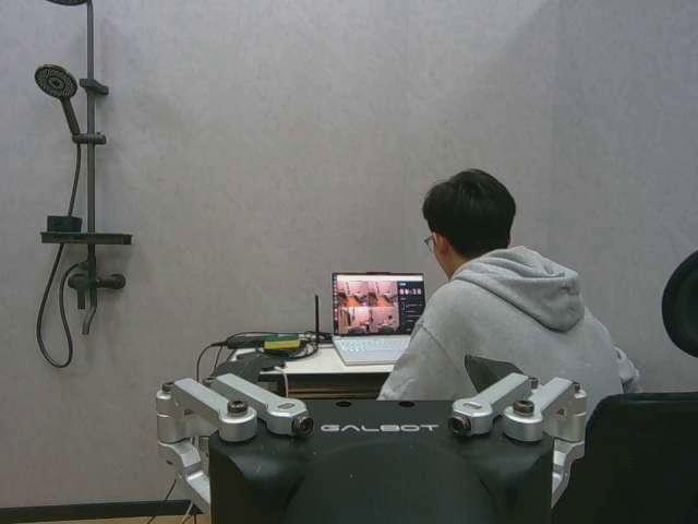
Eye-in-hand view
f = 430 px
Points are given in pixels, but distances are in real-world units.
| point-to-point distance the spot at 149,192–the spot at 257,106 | 54 cm |
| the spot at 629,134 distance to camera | 138 cm |
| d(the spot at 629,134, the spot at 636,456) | 123 cm |
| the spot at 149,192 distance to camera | 165 cm |
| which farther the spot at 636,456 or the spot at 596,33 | The spot at 596,33 |
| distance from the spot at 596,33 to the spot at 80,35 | 192 cm |
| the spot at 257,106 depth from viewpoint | 168 cm |
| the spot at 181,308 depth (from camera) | 169 cm |
